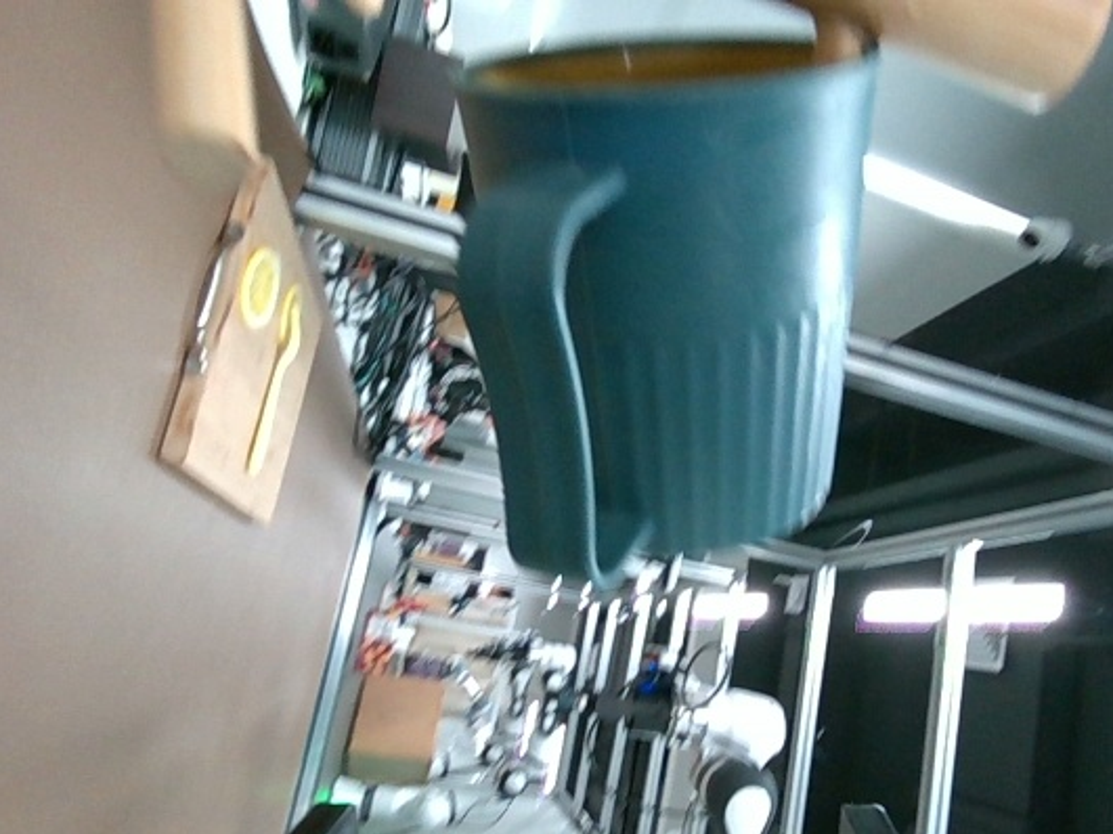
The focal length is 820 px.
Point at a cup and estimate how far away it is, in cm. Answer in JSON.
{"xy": [657, 260], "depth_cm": 16.1}
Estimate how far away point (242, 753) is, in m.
1.083
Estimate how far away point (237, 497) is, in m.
0.709
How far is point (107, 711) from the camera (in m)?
0.559
